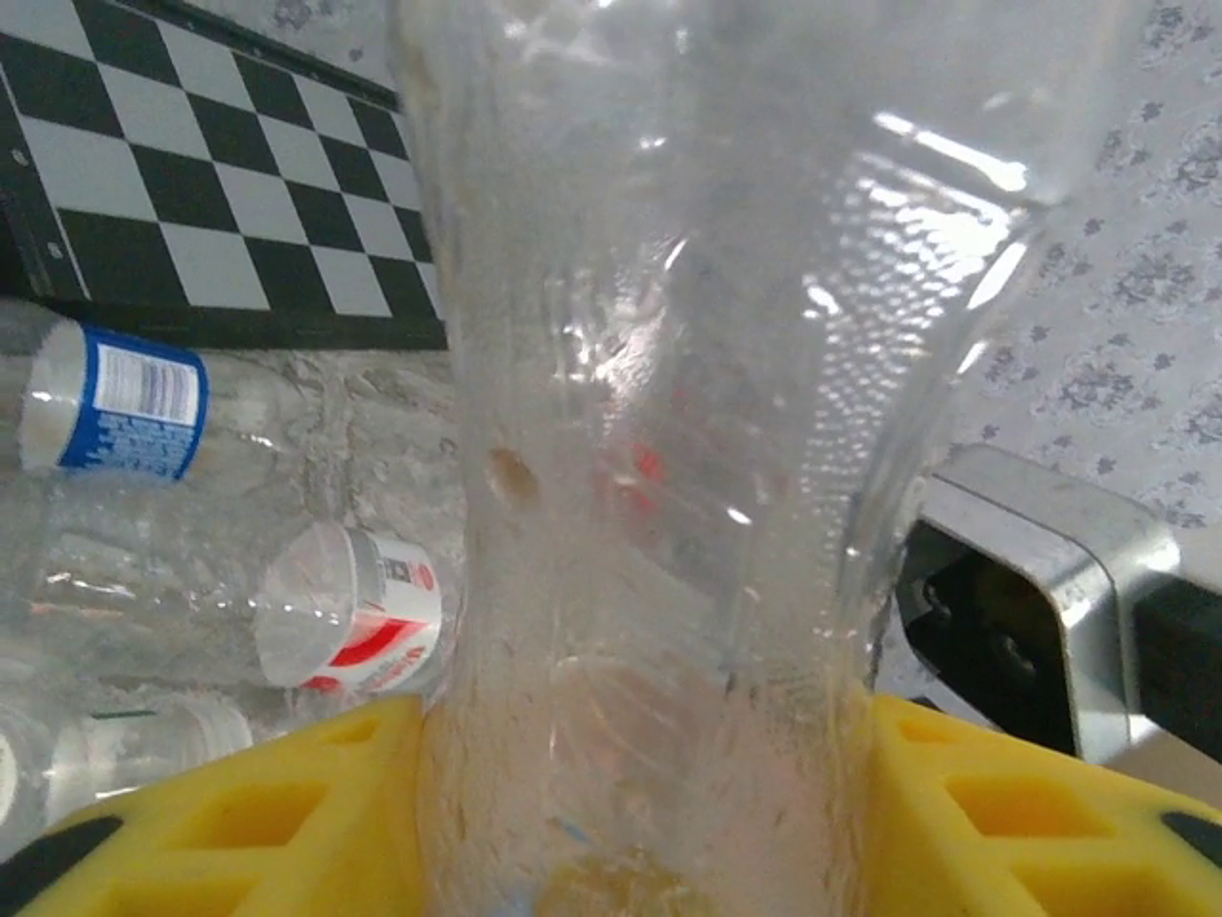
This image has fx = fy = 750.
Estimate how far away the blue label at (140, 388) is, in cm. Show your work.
Physical size ≈ 4.7 cm
Edge pixels: (127, 468), (149, 342)
Apparent size = √((149 − 127)² + (468 − 342)²) = 128 px
Depth = focal length × physical size / apparent size = 750 × 4.7 / 128 = 27.5 cm
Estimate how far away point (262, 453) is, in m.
0.364
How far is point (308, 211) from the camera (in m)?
0.398
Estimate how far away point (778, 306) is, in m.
0.077
